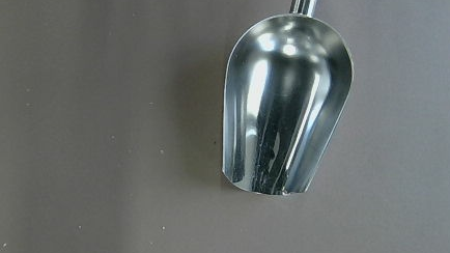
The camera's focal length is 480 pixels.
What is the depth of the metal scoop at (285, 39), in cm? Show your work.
Actual size ≈ 8.1 cm
Endpoints: (250, 28), (352, 62)
Size in the image = √((352 - 250)² + (62 - 28)²) = 108 px
Depth = focal length · actual size / size in the image = 480 · 8.1 / 108 = 36.0 cm
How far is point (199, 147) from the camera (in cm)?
40.5
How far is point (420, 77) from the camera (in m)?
0.41
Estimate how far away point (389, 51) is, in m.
0.41
